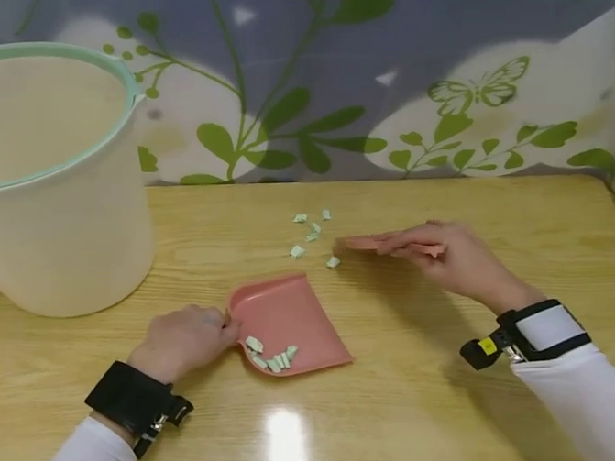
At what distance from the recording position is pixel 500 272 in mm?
488

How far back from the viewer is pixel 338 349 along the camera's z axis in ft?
1.851

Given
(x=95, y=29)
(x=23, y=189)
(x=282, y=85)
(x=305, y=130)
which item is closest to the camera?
(x=23, y=189)

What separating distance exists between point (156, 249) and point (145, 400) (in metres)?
0.285

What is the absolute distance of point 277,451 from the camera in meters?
0.476

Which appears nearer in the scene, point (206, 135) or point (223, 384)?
point (223, 384)

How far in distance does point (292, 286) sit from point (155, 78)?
342 millimetres

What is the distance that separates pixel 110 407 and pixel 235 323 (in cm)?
18.6

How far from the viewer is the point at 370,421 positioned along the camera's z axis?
0.516m

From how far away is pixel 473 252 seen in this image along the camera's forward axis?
1.608ft

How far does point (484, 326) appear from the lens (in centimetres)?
61.7

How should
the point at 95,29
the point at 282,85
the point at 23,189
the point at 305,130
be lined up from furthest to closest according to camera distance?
the point at 305,130 > the point at 282,85 > the point at 95,29 > the point at 23,189

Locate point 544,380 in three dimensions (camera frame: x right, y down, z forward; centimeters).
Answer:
(20.4, 14.7, 44.1)

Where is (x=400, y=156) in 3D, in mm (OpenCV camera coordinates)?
(136, -124, 742)

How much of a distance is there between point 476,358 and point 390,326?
11.8cm

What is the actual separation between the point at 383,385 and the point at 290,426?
12.3 cm

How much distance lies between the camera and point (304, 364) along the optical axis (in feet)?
1.793

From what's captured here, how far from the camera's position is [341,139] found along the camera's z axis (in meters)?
0.690

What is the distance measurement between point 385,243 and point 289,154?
0.789 ft

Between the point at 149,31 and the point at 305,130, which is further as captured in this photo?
the point at 305,130

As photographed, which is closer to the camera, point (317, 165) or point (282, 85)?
point (282, 85)

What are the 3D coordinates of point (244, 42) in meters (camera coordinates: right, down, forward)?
(-0.074, -0.243, 0.539)

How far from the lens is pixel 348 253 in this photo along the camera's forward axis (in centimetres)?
67.3
